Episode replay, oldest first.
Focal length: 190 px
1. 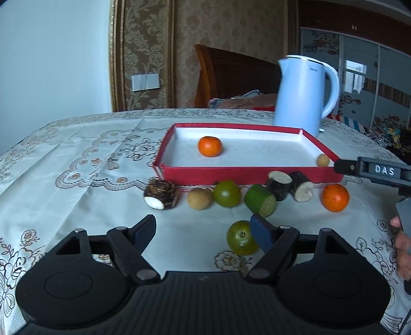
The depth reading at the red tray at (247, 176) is two hundred sixty-two millimetres.
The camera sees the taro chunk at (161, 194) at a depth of two hundred twenty millimetres.
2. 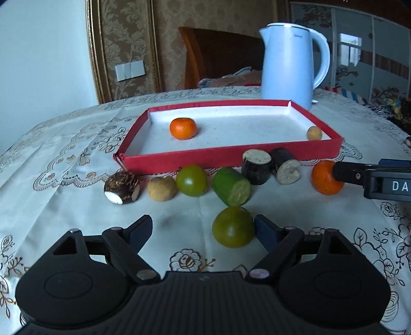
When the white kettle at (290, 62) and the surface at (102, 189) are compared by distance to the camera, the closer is the surface at (102, 189).
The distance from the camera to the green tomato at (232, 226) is one hundred thirty-nine millimetres.
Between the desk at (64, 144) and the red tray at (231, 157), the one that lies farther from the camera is the desk.
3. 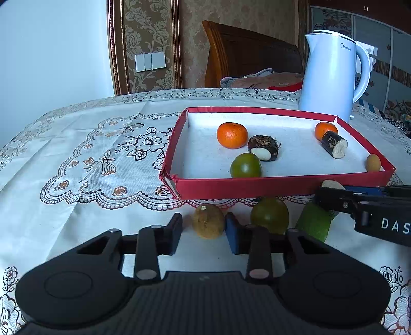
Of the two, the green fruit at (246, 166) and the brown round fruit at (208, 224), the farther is the green fruit.
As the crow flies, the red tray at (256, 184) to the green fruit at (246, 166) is twenty-six millimetres.
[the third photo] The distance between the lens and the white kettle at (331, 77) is three hundred thirty-two millimetres.
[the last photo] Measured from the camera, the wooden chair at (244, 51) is one thousand two hundred sixteen millimetres away.
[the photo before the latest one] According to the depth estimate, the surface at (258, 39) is one thousand seven hundred two millimetres from the camera.
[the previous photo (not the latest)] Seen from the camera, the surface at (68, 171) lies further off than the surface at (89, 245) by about one hundred sixty-eight millimetres.
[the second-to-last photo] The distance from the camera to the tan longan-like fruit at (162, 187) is one hundred ninety-two millimetres.
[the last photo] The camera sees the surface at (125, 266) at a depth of one hundred twenty-nine millimetres.
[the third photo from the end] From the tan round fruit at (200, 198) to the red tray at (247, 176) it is eighty millimetres.
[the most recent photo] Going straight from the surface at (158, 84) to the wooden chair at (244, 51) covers seven hundred forty-eight millimetres.
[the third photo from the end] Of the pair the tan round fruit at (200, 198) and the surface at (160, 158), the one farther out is the surface at (160, 158).
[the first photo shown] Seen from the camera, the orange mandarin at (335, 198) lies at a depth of two hundred ten millimetres.
